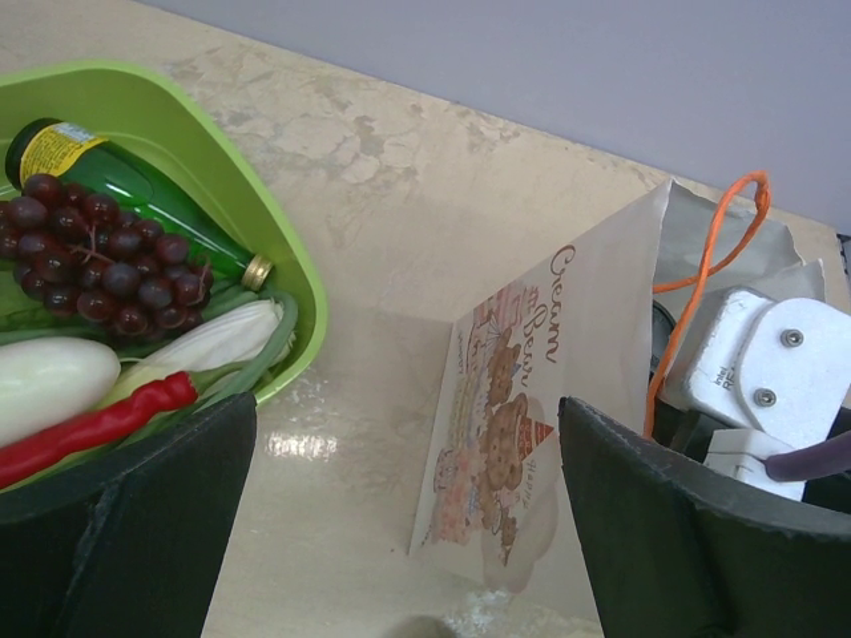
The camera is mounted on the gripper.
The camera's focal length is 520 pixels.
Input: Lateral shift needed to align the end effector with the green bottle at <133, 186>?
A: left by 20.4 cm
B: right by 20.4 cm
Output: A
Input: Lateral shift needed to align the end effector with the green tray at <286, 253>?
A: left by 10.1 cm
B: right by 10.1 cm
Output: A
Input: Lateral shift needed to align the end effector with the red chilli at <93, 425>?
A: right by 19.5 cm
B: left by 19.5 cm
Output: B
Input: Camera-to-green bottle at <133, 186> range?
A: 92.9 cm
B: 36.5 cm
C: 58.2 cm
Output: B
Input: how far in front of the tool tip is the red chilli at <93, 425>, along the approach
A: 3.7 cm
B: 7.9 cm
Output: B
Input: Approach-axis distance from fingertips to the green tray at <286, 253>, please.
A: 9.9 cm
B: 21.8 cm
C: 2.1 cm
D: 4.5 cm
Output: B
